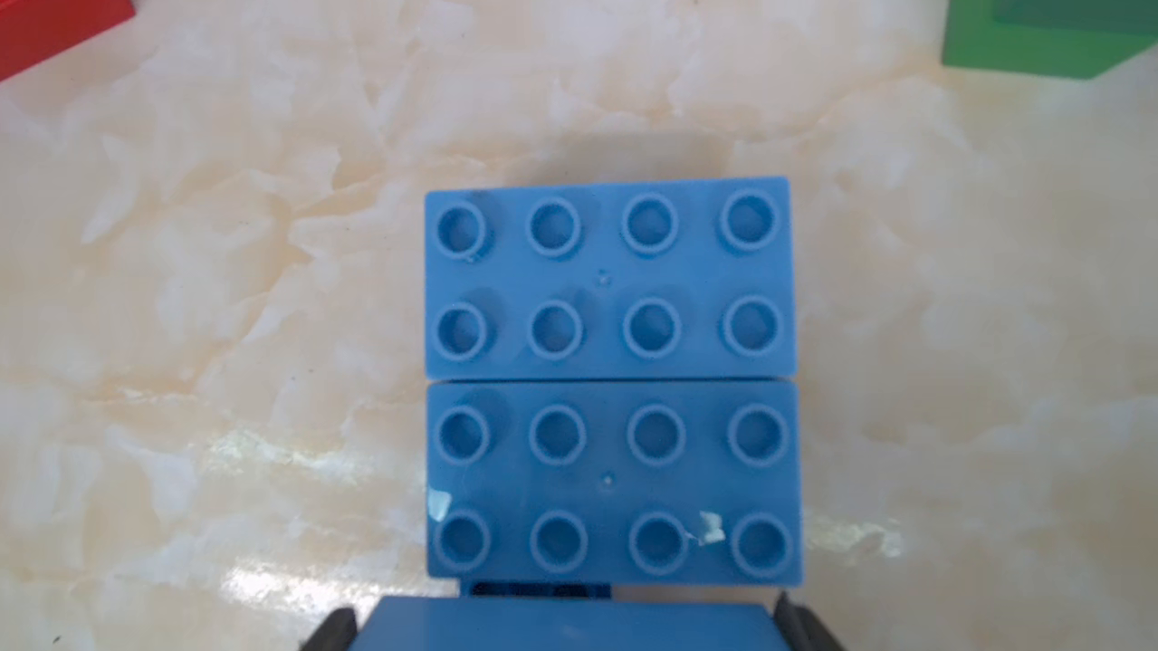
(1) From end to end, how long is the blue block seen at x=609, y=480? Measure in meters. Leave out the unit.
Solution: 0.062
